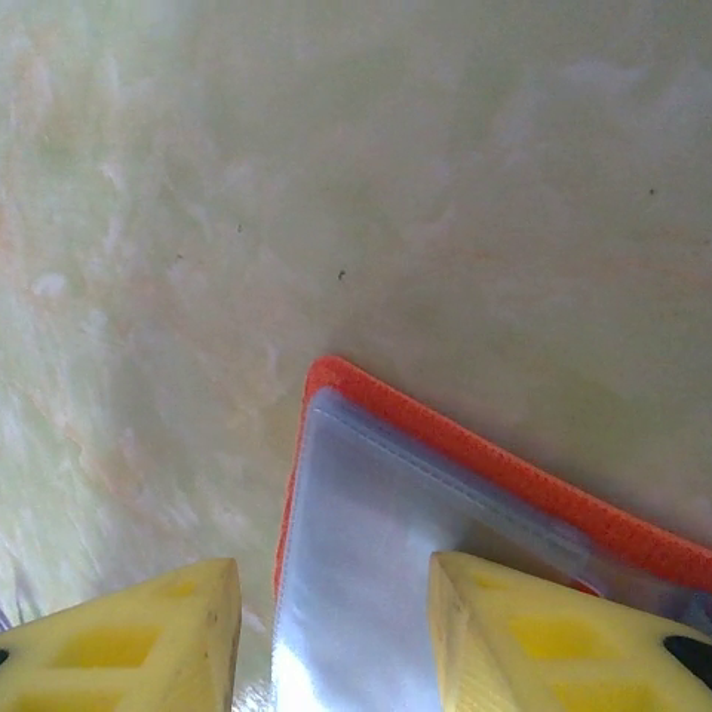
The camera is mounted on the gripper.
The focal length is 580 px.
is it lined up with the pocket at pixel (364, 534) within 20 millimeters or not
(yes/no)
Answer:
Yes
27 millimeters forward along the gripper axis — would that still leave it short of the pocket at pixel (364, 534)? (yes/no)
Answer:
No
